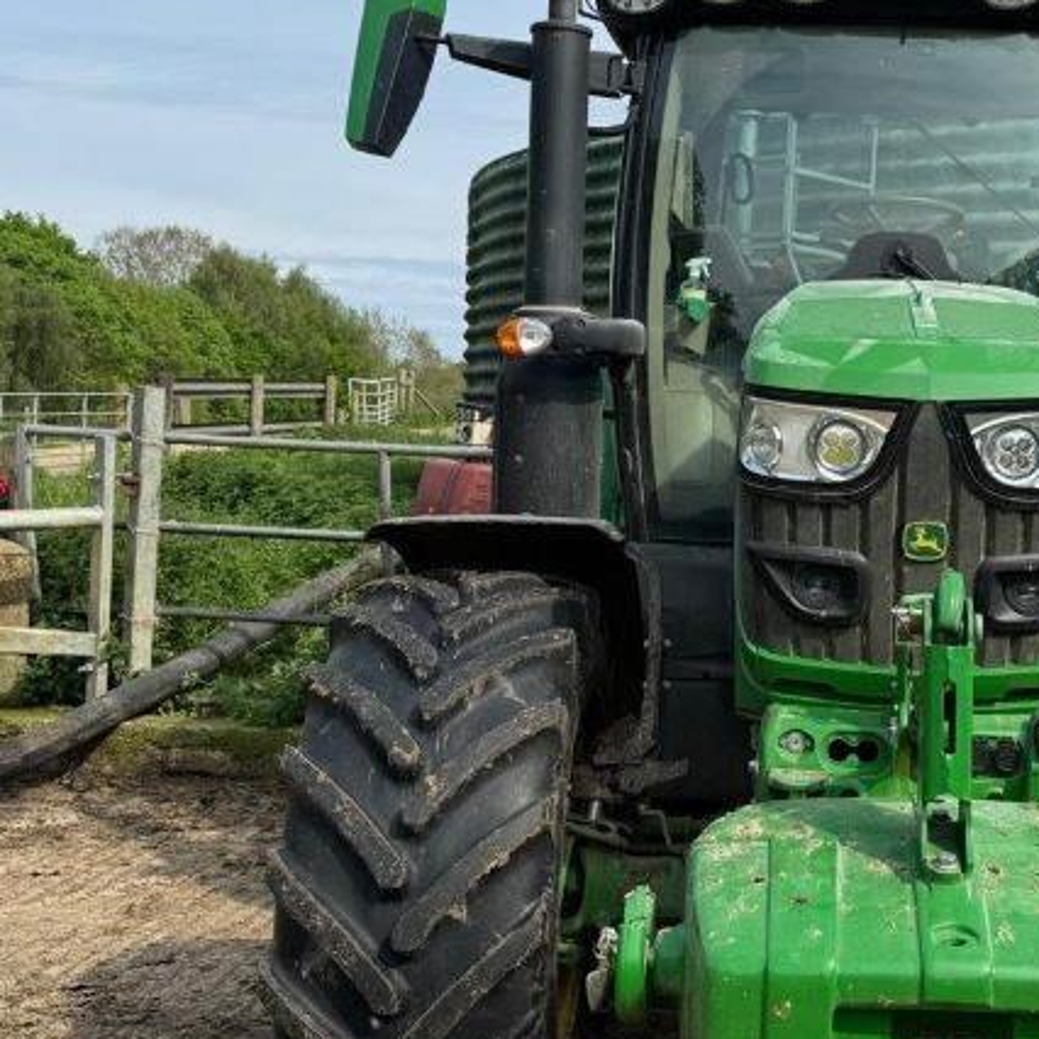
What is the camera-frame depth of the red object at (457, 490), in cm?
853.9
